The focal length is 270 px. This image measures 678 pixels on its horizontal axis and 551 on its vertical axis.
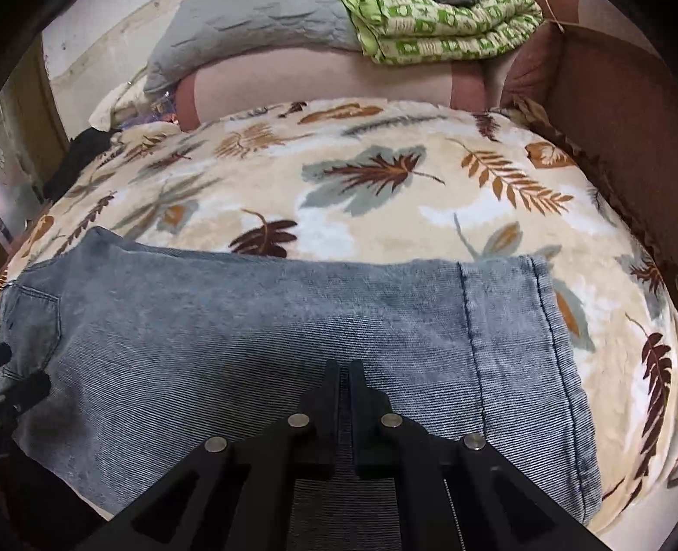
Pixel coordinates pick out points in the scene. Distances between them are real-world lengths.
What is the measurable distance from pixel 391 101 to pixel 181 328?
57.0 centimetres

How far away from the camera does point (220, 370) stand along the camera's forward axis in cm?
12.3

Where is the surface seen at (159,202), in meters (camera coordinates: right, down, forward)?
(-0.235, -0.102, 0.284)

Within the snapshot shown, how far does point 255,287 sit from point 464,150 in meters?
0.319

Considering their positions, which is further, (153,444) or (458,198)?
(458,198)

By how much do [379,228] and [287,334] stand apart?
0.378 ft

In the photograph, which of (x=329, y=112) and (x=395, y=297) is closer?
(x=395, y=297)

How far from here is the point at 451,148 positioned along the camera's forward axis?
306 mm

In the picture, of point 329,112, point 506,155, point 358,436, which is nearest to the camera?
point 358,436

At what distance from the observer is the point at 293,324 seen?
139 mm

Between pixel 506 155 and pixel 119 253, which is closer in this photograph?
pixel 119 253

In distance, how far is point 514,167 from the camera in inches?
11.26

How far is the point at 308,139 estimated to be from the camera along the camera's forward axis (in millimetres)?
344

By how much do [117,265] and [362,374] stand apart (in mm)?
239

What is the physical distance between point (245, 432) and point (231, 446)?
49 millimetres

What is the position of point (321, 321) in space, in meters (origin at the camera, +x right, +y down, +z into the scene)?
(-0.009, 0.025, 0.140)

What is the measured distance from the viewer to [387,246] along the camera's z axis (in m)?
0.194

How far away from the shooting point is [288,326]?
0.454 feet

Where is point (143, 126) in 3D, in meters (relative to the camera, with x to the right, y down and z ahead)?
(-0.561, -0.448, 0.525)

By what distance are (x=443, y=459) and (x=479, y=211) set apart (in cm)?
22.0

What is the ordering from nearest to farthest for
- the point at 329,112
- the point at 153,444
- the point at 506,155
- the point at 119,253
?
the point at 153,444, the point at 119,253, the point at 506,155, the point at 329,112

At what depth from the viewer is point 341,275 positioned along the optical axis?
158 mm

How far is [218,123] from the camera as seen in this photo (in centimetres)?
50.1
